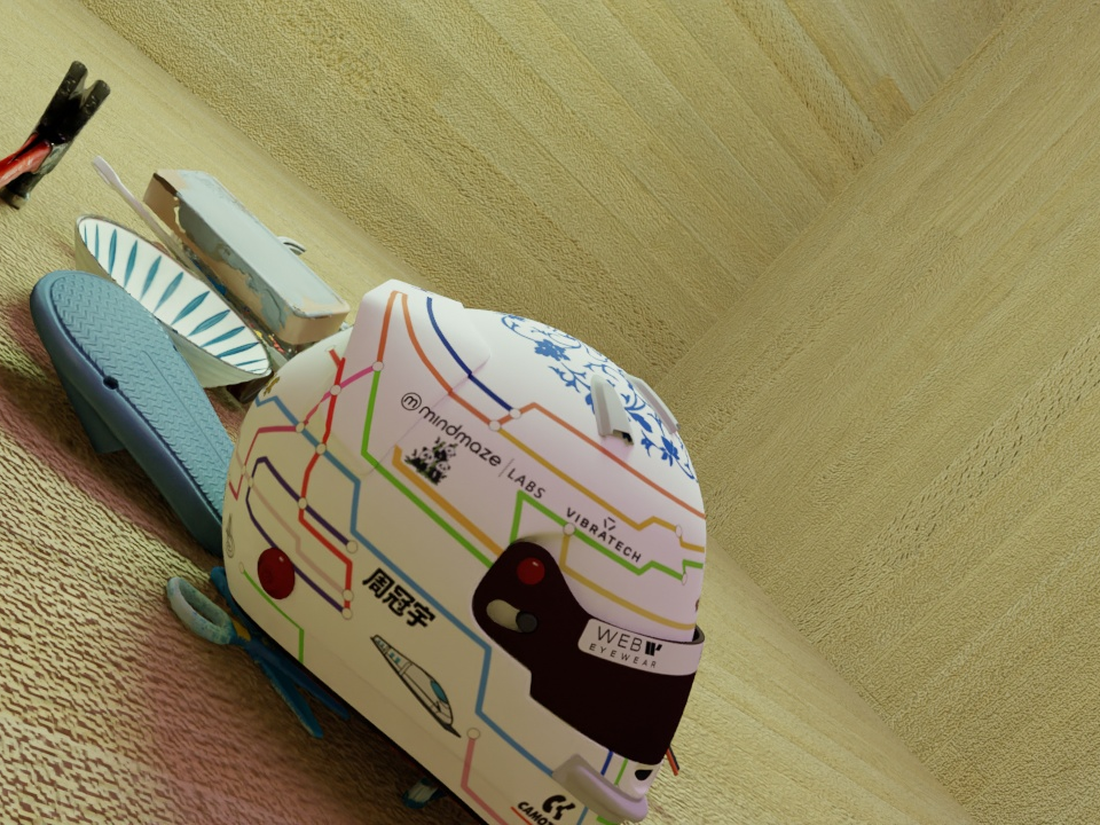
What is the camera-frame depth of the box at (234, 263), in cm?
94.3
